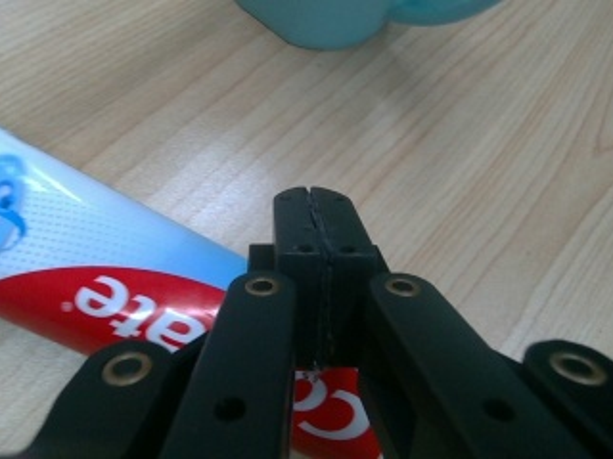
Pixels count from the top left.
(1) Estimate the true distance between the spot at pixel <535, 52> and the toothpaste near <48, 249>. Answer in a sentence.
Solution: My estimate is 20.7 cm.
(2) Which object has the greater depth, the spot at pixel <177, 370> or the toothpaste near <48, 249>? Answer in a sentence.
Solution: The toothpaste near <48, 249> is the farther one.
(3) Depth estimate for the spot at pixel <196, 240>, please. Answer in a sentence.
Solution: The camera is 11.0 cm from the spot at pixel <196, 240>.
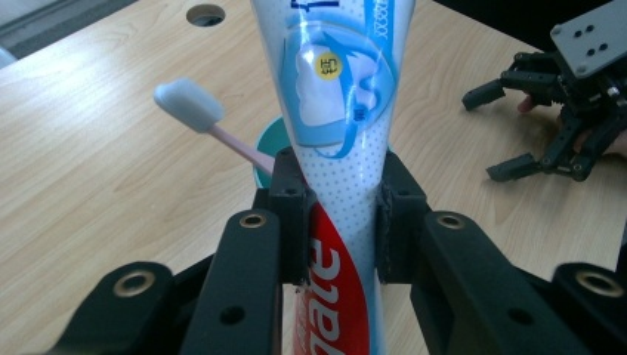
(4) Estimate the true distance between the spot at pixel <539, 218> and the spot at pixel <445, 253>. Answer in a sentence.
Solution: My estimate is 30.4 cm.
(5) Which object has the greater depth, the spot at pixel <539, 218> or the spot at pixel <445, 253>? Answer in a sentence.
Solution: The spot at pixel <539, 218> is the farther one.
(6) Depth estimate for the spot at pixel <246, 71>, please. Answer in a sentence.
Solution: The camera is 36.6 cm from the spot at pixel <246, 71>.
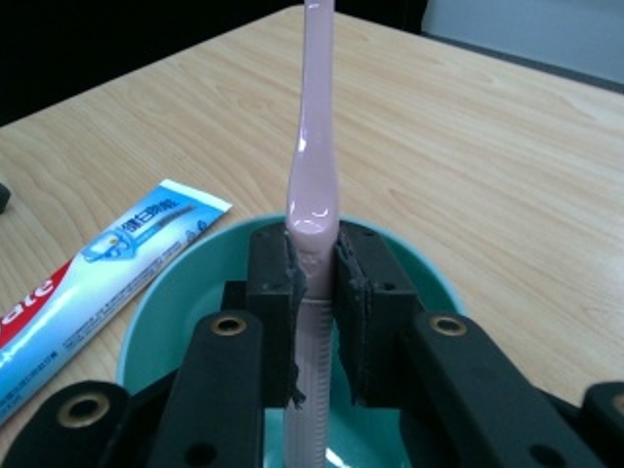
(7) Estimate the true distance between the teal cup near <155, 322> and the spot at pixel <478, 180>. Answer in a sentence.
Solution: My estimate is 24.2 cm.
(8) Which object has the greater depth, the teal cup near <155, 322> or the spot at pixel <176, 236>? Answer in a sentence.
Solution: The spot at pixel <176, 236> is the farther one.
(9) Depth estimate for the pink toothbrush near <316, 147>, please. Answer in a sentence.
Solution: The camera is 8.8 cm from the pink toothbrush near <316, 147>.
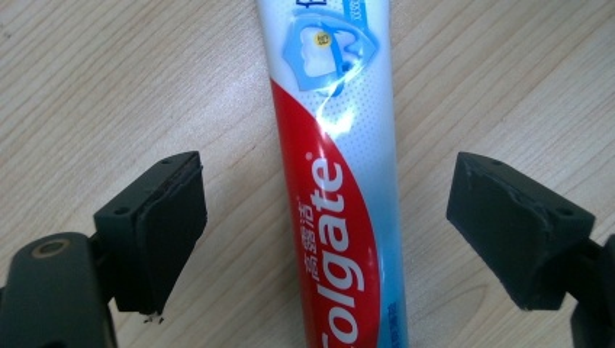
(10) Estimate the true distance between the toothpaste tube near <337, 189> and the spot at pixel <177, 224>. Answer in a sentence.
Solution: My estimate is 4.8 cm.
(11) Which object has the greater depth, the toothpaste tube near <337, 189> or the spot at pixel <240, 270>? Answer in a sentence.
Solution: The spot at pixel <240, 270> is the farther one.
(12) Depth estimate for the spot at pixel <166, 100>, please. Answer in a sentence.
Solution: The camera is 12.6 cm from the spot at pixel <166, 100>.
